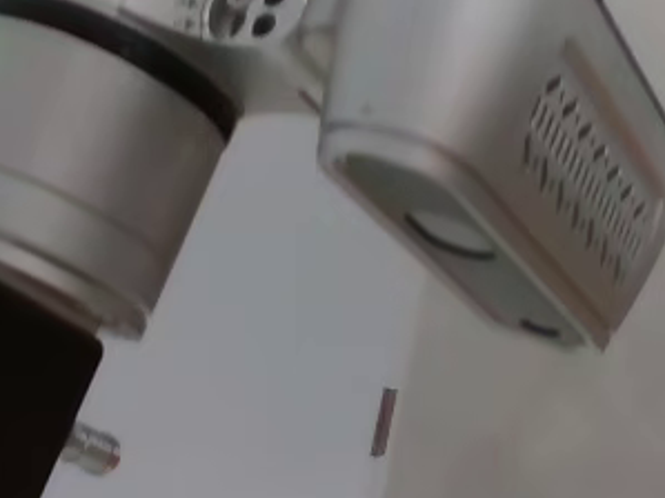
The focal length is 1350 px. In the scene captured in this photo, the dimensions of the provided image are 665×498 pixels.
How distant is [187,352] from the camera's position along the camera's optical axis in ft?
2.71

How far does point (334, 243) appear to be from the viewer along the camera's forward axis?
81.9 centimetres

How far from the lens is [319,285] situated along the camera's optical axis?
81.9 cm

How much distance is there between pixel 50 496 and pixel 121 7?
1.923 feet

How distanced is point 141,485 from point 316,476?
10.9 centimetres

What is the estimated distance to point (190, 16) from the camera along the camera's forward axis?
0.30m

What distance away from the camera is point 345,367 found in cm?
81.6

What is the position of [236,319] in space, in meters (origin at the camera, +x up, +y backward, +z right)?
(-0.043, -0.824, -0.058)

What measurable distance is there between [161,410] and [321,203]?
0.528 ft

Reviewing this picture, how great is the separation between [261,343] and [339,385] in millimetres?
54

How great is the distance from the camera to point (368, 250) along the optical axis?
81.9cm

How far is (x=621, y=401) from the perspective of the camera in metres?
1.69

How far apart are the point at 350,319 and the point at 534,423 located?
0.93 meters

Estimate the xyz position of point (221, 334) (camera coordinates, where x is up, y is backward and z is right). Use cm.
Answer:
(-5.3, -82.5, -6.8)

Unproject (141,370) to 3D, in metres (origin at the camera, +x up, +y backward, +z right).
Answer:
(-0.075, -0.830, -0.118)

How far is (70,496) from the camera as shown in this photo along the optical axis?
0.83 m

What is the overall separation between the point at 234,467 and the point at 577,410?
0.95 meters

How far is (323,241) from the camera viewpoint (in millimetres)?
820
